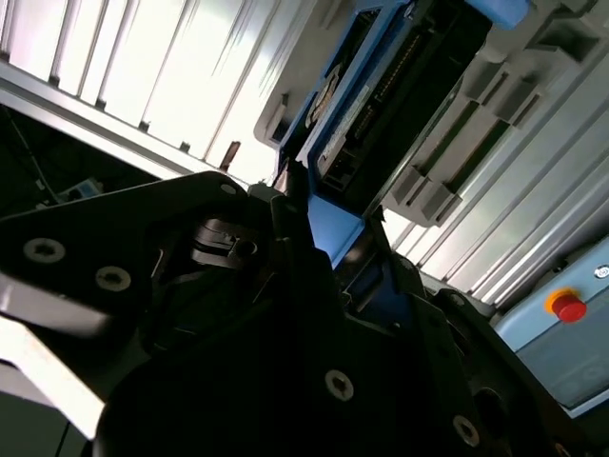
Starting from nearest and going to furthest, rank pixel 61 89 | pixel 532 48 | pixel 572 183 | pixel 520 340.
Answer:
1. pixel 532 48
2. pixel 61 89
3. pixel 572 183
4. pixel 520 340

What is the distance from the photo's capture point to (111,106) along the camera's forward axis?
331mm

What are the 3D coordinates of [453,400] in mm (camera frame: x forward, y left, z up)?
(72, -29, -34)

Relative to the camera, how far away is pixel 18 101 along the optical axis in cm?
32.3

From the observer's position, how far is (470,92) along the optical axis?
0.32 m

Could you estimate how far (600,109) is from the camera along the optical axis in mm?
347

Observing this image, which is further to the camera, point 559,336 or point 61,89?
point 559,336

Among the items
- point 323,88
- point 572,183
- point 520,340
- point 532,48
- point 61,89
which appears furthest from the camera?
point 520,340

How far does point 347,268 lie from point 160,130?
0.27 metres

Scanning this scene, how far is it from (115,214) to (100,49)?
0.977ft

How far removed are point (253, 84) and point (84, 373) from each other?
0.998ft

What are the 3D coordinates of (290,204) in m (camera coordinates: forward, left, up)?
(0.117, 0.004, 0.007)

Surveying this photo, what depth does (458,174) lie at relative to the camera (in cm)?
36.0

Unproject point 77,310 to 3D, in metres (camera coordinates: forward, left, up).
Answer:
(0.062, 0.037, -0.014)

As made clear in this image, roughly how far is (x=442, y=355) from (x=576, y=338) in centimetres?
47.7

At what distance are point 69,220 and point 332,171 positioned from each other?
85 millimetres

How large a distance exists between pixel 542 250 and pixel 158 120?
0.43 m

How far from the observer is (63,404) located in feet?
0.21

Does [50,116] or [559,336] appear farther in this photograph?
[559,336]

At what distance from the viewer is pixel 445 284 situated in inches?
17.34

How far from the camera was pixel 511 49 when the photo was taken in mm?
310

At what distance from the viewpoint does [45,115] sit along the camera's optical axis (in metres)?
0.33
